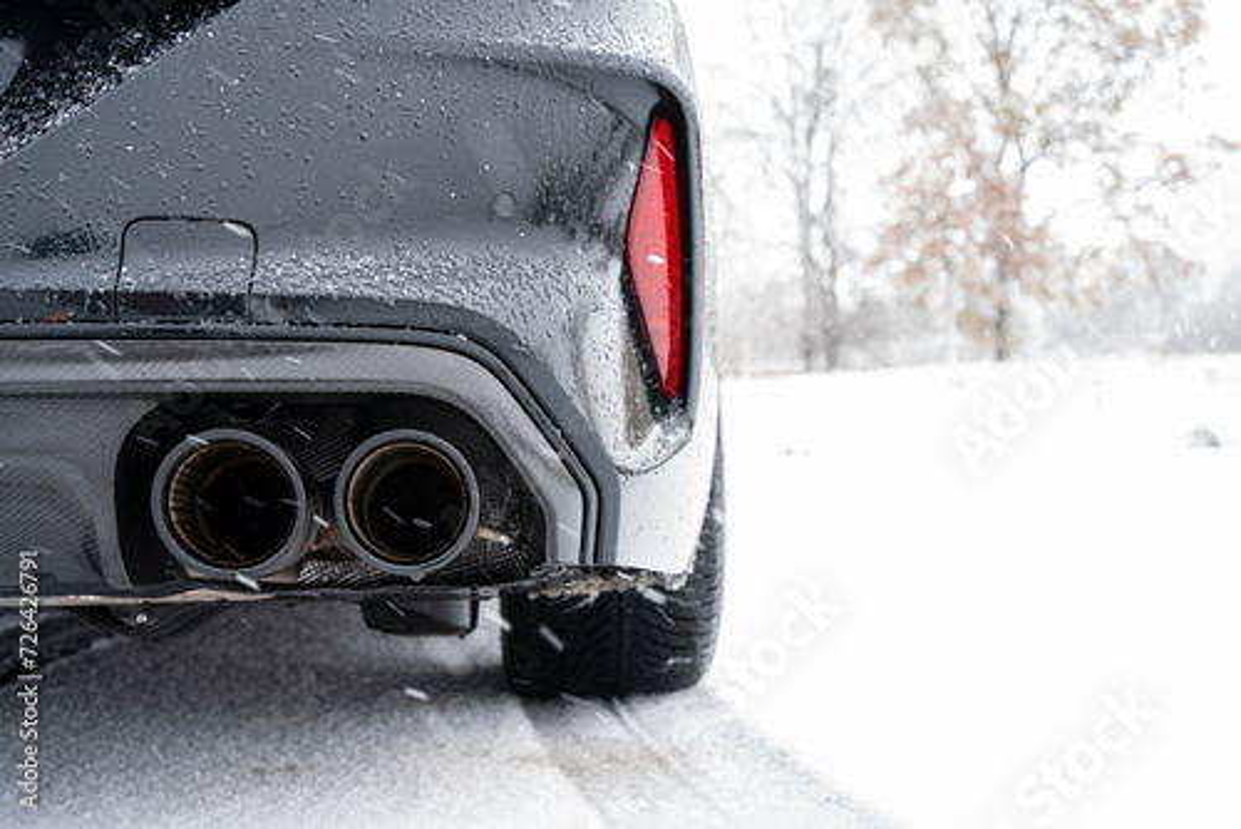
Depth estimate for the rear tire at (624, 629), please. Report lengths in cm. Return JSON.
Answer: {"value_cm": 138.7}
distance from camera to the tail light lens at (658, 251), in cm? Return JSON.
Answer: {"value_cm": 103.7}
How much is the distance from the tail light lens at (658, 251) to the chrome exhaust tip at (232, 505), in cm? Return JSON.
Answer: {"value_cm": 33.3}
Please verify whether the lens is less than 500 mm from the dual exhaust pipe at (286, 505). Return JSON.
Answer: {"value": false}
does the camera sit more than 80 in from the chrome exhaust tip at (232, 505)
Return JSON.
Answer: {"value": false}
